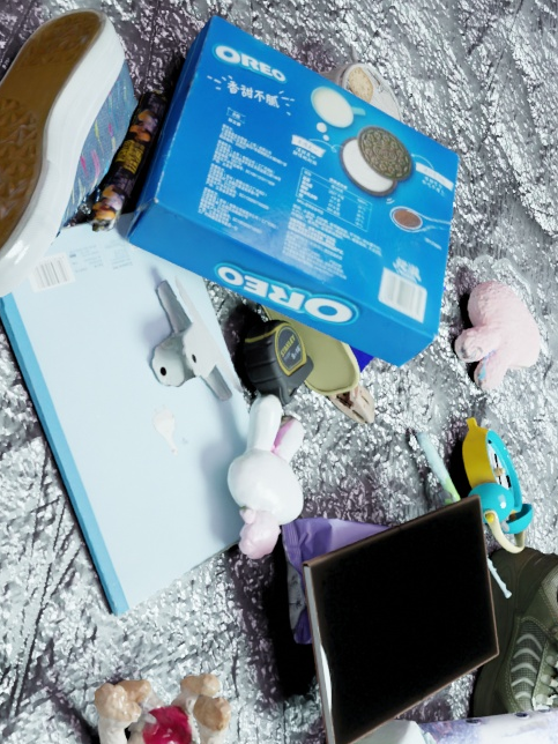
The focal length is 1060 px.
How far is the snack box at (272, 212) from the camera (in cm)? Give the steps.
Edges: (163, 125), (447, 261)
Actual span ≈ 24.2 cm
Span in pixels = sqrt((447 - 163)^2 + (261 - 125)^2) = 315 px
Depth = focal length * actual span / span in pixels = 1060 * 24.2 / 315 = 81.4 cm
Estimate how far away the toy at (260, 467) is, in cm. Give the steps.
Edges: (266, 394), (263, 556)
Actual span ≈ 12.1 cm
Span in pixels = sqrt((266 - 263)^2 + (556 - 394)^2) = 162 px
Depth = focal length * actual span / span in pixels = 1060 * 12.1 / 162 = 79.2 cm
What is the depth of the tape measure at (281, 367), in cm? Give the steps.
Edges: (283, 321), (283, 405)
Actual span ≈ 6.6 cm
Span in pixels = 405 - 321 = 84 px
Depth = focal length * actual span / span in pixels = 1060 * 6.6 / 84 = 83.3 cm
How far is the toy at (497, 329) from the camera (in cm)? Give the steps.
Edges: (475, 285), (527, 367)
Actual span ≈ 10.0 cm
Span in pixels = sqrt((527 - 475)^2 + (367 - 285)^2) = 97 px
Depth = focal length * actual span / span in pixels = 1060 * 10.0 / 97 = 109.3 cm
